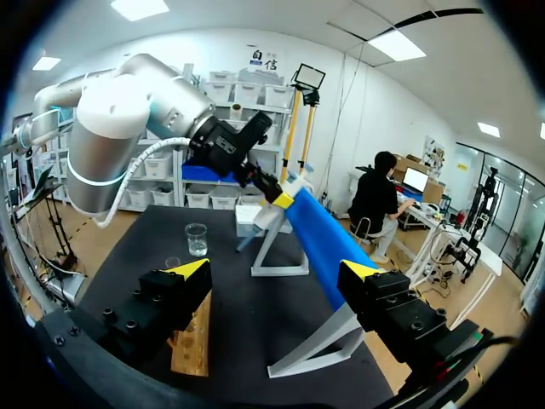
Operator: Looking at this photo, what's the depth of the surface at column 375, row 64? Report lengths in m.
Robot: 1.96 m
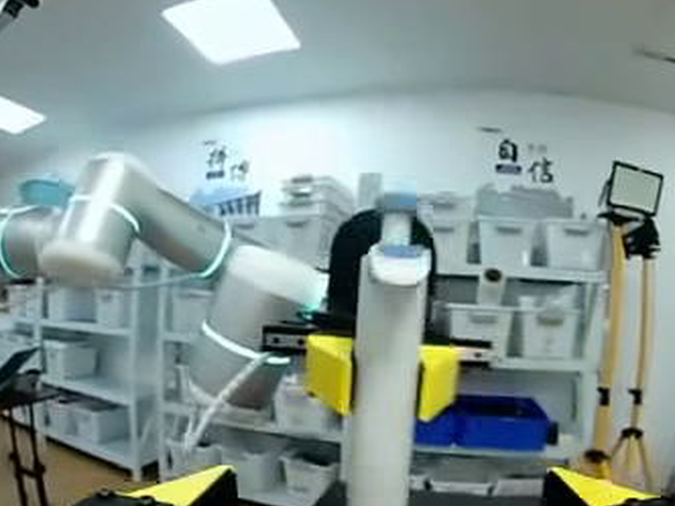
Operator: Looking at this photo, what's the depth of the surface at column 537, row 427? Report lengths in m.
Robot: 1.61 m
